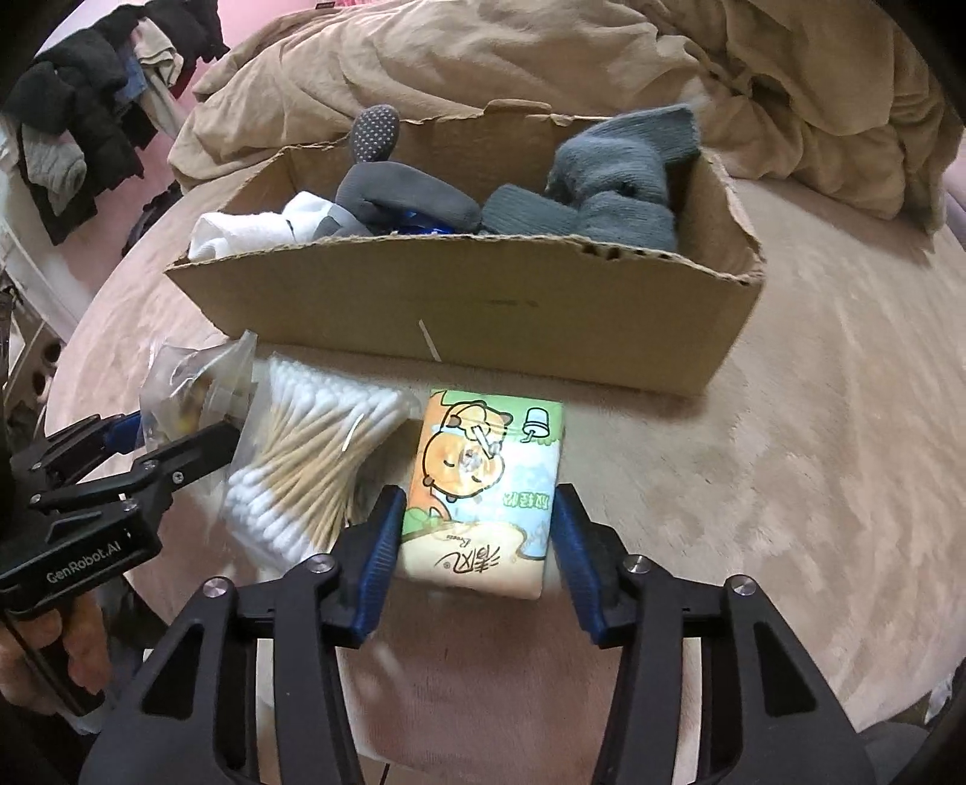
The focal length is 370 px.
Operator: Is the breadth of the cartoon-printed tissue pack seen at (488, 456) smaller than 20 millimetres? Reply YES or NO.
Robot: NO
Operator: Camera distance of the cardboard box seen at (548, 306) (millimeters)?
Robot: roughly 110 millimetres
